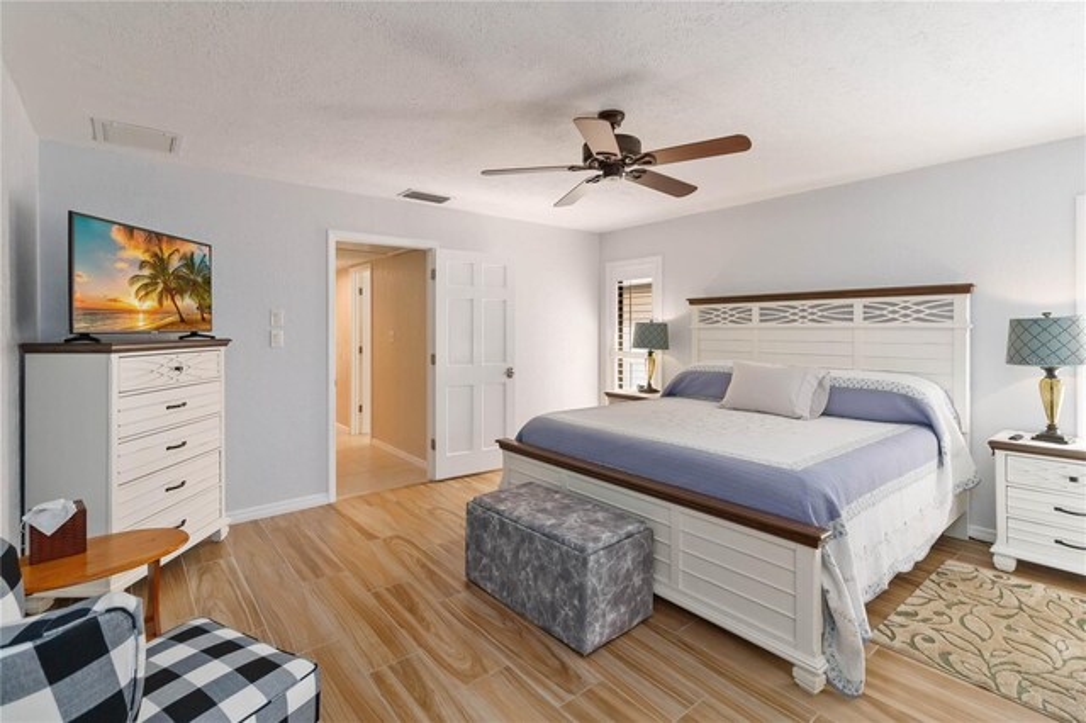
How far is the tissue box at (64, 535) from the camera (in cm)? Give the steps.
Edge pixels: (73, 501), (73, 556)
Physical span ≈ 20.7 cm
Span in the image = 556 - 501 = 55 px
Focal length ≈ 520 px
Distance from the camera = focal length · physical span / span in the image = 520 · 20.7 / 55 = 195.7 cm
